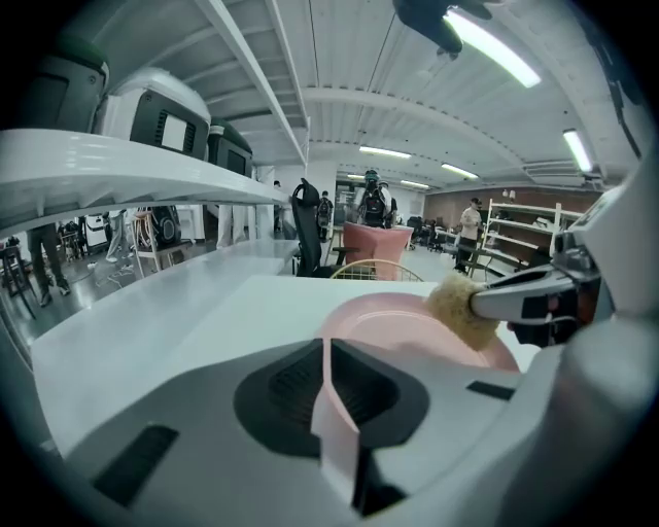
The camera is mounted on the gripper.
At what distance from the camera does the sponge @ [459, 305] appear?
134 millimetres
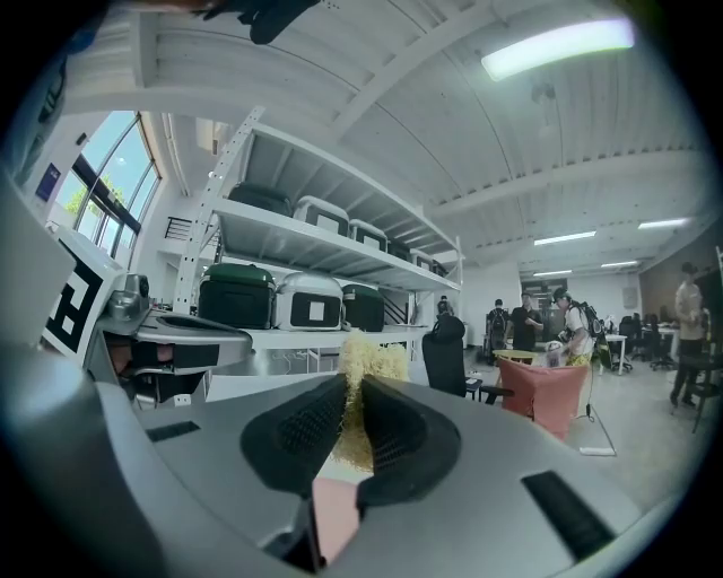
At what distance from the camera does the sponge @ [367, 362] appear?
115 millimetres
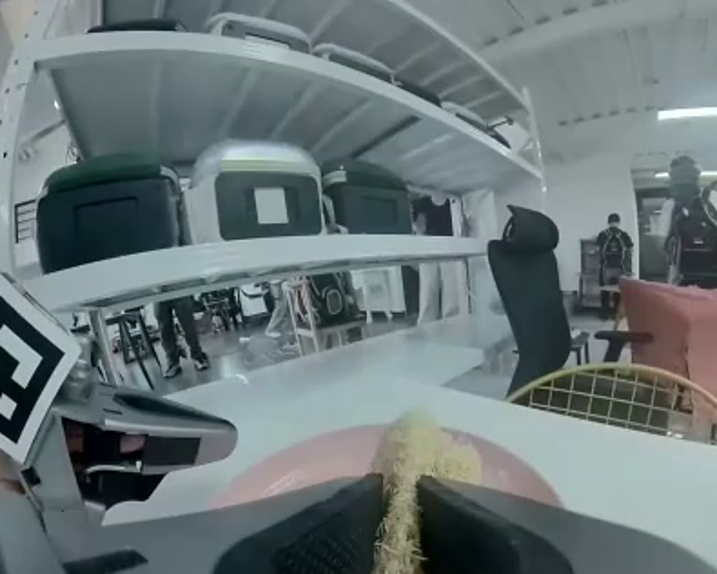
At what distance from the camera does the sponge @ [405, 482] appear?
90 millimetres
